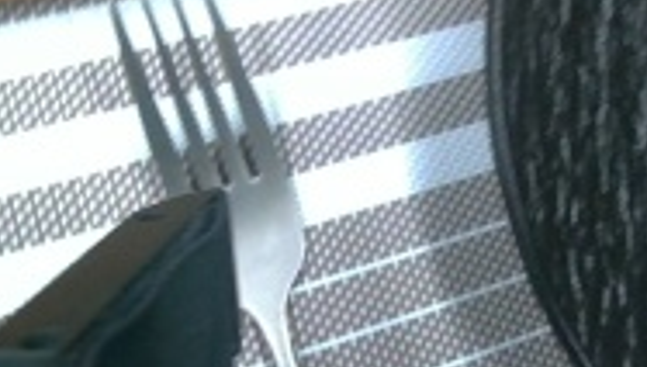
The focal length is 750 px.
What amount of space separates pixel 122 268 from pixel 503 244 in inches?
4.07

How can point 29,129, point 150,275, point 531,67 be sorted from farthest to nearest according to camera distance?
point 29,129, point 531,67, point 150,275

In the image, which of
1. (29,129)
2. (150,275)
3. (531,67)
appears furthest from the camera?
(29,129)

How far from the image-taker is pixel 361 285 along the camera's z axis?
16.3cm

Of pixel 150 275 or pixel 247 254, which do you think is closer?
pixel 150 275

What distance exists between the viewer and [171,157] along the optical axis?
16.3 cm

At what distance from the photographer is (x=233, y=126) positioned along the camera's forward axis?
0.165m

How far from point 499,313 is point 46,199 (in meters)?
0.096

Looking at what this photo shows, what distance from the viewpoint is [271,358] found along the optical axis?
16.0 centimetres

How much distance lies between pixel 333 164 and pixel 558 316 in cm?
5.8

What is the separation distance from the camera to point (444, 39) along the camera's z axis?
170 millimetres

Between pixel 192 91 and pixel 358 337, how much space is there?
62mm

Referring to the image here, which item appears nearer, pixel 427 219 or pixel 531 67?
pixel 531 67

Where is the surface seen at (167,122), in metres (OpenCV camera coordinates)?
(-0.031, -0.013, 0.165)

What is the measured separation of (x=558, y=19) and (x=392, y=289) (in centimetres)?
6.7

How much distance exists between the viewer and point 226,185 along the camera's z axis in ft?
0.535

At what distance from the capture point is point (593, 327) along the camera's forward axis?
0.139 m

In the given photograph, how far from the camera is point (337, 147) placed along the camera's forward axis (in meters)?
0.166

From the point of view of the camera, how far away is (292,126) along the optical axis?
16.6 cm

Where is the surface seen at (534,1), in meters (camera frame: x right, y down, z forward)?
(0.042, -0.036, 0.144)

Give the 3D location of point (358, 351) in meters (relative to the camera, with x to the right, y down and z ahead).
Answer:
(0.008, 0.036, 0.161)

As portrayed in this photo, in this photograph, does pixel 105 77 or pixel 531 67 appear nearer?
pixel 531 67

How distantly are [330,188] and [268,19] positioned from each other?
0.129ft
